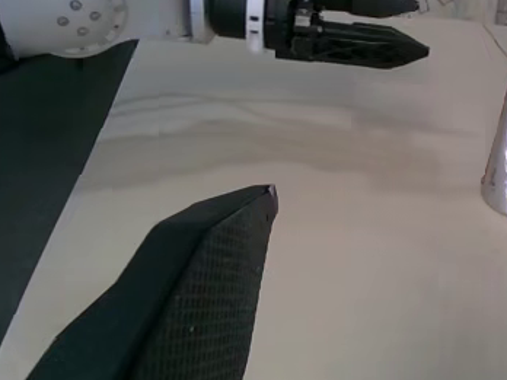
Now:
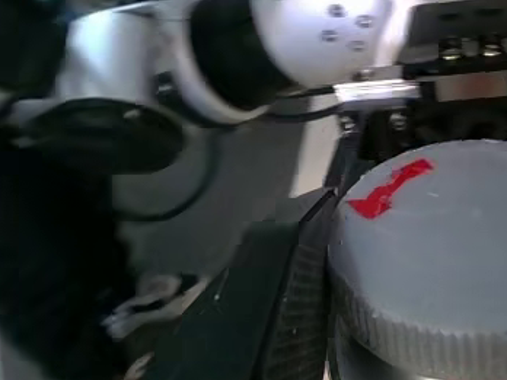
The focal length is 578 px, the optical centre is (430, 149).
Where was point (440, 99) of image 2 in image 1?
moved
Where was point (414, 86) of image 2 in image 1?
moved
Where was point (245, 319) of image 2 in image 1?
on the gripper
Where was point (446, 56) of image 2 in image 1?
moved
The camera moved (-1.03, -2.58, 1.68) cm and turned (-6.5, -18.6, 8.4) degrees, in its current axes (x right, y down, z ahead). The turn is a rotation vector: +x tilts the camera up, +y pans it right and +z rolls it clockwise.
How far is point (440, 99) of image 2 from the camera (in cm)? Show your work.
In image 1: it moved, so can't triangulate
Estimated depth ≈ 14.5 cm
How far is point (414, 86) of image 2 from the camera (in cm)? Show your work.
In image 1: it moved, so can't triangulate
Estimated depth ≈ 14.5 cm
